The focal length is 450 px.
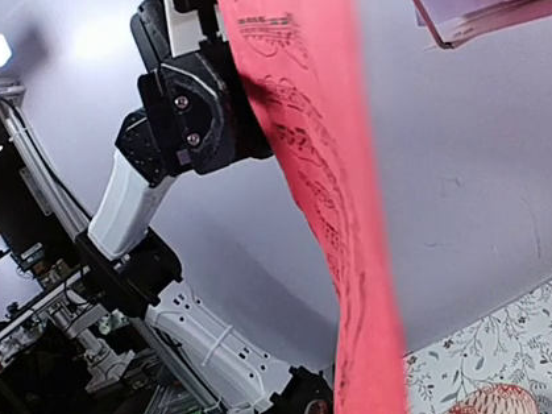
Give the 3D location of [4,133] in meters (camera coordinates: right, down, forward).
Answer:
(-0.498, -0.125, 0.713)

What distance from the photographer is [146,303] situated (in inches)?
20.98

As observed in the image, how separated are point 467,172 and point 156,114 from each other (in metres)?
0.54

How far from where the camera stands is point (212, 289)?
0.77 meters

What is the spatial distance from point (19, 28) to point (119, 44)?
0.705ft

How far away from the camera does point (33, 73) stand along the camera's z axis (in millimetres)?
688

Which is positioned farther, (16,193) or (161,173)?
(16,193)

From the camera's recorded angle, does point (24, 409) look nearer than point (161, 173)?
No

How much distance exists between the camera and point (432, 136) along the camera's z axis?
25.26 inches

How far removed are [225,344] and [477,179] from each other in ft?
1.47

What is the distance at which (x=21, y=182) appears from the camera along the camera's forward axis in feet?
2.72

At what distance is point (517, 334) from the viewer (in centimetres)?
56.3

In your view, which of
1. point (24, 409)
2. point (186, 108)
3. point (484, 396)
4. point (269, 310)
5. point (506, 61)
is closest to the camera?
point (186, 108)

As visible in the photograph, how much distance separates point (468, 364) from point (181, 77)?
0.56 metres

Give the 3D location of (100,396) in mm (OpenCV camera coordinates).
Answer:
(-573, 602, 1289)

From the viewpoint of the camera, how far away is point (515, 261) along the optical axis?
688mm

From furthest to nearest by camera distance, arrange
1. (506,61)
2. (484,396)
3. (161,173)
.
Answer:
(506,61)
(484,396)
(161,173)

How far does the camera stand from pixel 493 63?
59.4cm

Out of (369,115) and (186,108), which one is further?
(369,115)

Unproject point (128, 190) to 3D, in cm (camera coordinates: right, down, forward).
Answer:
(-14.8, -1.5, 43.3)

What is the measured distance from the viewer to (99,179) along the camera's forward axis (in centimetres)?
73.2

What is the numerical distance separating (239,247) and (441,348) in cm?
36.4

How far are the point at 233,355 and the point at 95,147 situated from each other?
418mm
